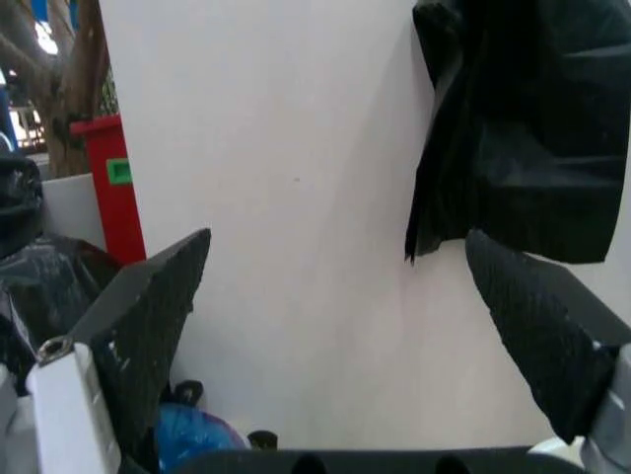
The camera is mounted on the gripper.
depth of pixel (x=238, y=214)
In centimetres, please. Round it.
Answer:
Estimated at 52 cm.
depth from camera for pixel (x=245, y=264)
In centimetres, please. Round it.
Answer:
54 cm, roughly.
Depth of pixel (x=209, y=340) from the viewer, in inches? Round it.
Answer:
It's 23 in away.
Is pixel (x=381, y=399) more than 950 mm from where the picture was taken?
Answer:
no
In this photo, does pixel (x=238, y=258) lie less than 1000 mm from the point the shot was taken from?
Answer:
yes
